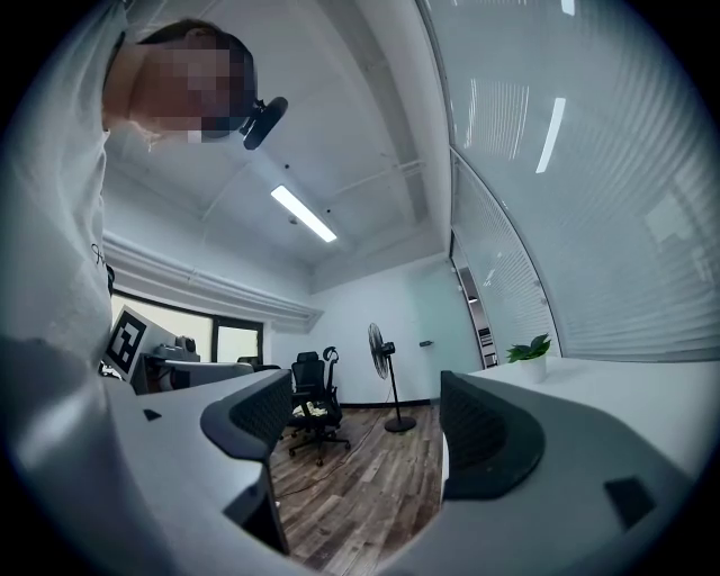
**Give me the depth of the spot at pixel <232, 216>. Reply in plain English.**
Close to 228 cm.

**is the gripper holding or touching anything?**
No, the jaws are open with nothing held between them.

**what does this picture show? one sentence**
A wide-angle gripper camera view of an office, with a person leaning in at the upper left and a chair, a standing fan and a potted plant beyond the open jaws.

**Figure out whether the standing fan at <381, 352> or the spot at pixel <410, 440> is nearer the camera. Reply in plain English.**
Closer: the spot at pixel <410, 440>

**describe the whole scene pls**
A fisheye view of an office with a wood-look floor, white walls and a glass partition on the right. A standing fan and a black office chair are in the background, and a small potted plant sits on a white surface to the right. A person with a blurred face and something strapped to their head leans in at the upper left, and the gripper's two jaws are in the foreground.

